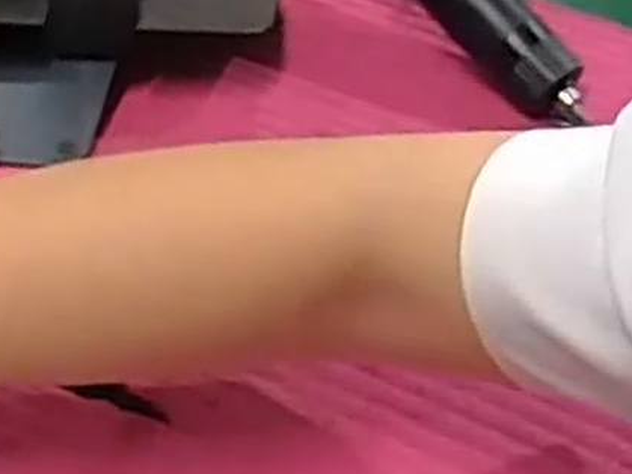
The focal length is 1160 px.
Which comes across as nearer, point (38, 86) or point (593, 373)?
point (593, 373)

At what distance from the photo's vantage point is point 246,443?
406mm

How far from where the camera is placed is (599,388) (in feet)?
1.008

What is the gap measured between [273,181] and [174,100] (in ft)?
0.628

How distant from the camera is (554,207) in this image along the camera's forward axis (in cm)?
29.3

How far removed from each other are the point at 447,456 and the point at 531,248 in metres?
0.126

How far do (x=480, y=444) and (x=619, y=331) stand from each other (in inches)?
4.87

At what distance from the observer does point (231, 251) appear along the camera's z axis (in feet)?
1.132

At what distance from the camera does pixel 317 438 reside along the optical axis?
0.407 m

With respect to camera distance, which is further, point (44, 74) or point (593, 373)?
point (44, 74)

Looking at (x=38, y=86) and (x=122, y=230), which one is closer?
(x=122, y=230)

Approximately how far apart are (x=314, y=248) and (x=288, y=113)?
0.196 m

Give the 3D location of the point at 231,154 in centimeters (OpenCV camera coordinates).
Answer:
(-2.7, -2.6, 36.4)

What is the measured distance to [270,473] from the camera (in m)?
0.398

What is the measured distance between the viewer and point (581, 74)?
537 millimetres

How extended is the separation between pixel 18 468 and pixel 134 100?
191 millimetres

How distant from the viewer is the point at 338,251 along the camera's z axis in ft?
1.113

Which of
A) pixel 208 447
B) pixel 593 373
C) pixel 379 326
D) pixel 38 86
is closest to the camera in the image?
pixel 593 373

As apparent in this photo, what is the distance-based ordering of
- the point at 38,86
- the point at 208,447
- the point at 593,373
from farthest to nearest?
1. the point at 38,86
2. the point at 208,447
3. the point at 593,373

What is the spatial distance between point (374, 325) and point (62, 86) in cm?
23.4

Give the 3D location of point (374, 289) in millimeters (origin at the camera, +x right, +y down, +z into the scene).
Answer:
(17, 15, 341)

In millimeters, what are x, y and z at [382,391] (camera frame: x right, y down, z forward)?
(24, 55, 421)

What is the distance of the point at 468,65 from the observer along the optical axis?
0.539m
